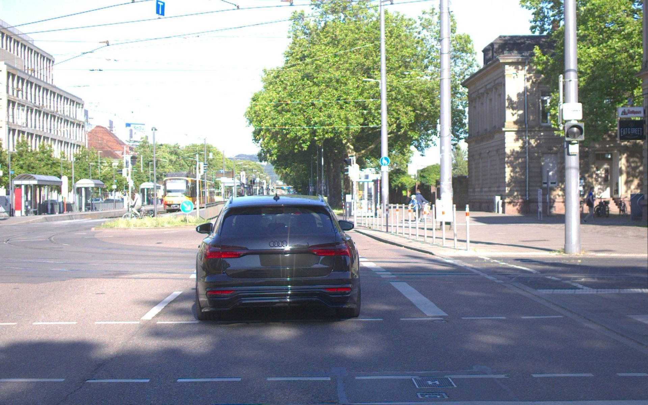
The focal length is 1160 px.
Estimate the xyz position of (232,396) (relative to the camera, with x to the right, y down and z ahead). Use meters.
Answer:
(-0.66, 1.45, 8.52)

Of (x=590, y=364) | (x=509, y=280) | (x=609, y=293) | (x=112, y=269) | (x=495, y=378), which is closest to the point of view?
(x=495, y=378)

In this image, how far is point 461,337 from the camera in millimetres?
11734

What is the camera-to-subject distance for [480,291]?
16.5 m

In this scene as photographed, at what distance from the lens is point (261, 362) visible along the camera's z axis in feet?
33.4

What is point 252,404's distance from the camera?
321 inches

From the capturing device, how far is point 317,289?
12129 mm

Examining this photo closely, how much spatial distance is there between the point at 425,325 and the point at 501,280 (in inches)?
234

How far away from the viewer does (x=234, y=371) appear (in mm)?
9673

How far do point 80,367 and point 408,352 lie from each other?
117 inches

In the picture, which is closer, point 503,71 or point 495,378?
point 495,378

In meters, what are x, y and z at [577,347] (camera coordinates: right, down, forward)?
(2.41, 1.40, 10.92)

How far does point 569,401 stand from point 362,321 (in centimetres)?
480

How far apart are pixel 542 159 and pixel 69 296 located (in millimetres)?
59078

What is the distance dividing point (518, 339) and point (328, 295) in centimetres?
201

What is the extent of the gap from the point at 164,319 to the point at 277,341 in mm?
2392

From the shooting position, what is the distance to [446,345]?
11.1 metres

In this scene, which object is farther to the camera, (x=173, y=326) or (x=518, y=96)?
(x=518, y=96)

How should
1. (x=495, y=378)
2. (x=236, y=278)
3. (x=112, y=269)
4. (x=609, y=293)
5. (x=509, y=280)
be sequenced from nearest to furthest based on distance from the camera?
(x=495, y=378) → (x=236, y=278) → (x=609, y=293) → (x=509, y=280) → (x=112, y=269)

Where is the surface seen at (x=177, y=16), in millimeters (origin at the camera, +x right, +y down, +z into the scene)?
(-3108, -3887, 24820)

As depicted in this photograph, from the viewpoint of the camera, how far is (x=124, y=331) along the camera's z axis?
12.4 meters

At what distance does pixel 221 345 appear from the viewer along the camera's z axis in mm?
11696

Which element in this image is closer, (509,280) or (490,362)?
(490,362)
